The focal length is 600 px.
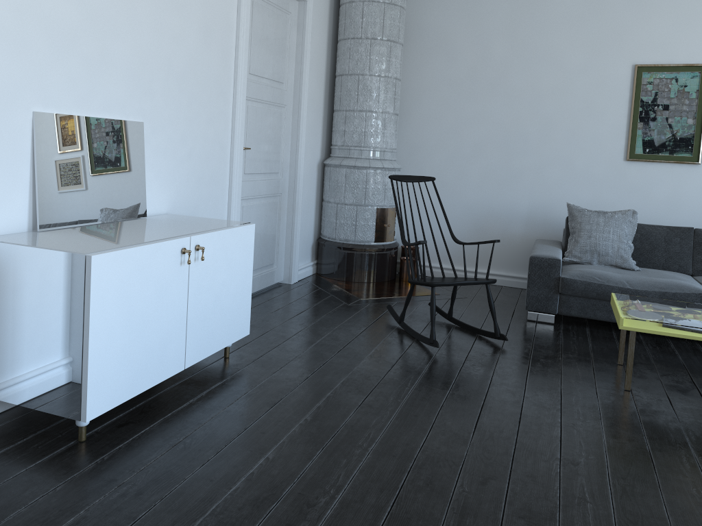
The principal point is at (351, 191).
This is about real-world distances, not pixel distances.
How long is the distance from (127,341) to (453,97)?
4031 millimetres

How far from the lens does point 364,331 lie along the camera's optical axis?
390 cm

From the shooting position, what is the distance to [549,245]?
16.0ft

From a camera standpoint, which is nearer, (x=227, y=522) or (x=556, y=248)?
(x=227, y=522)

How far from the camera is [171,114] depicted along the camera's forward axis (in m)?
3.41

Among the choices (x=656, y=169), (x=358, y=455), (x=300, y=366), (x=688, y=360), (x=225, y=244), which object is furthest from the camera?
(x=656, y=169)

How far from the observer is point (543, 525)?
1.93 m

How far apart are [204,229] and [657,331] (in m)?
6.19

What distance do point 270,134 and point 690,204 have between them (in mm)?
3512

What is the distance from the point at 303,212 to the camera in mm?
5269

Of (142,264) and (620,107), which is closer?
(142,264)

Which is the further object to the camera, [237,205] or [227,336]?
[237,205]

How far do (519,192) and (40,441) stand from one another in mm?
4295

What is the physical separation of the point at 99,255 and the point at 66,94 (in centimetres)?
91

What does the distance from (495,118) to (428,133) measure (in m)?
0.64

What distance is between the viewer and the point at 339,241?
535cm

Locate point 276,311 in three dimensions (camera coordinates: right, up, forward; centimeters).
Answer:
(-52, -84, 424)

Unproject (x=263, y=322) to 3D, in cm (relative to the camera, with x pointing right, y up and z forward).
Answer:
(-57, -86, 395)

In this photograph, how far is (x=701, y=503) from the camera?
2115 mm

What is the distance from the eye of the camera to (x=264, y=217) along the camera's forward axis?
470 cm

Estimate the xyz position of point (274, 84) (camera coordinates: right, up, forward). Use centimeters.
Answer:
(-59, 83, 469)

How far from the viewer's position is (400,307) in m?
4.56

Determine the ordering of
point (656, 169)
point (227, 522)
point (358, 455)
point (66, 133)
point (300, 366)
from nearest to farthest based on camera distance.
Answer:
point (227, 522)
point (358, 455)
point (66, 133)
point (300, 366)
point (656, 169)
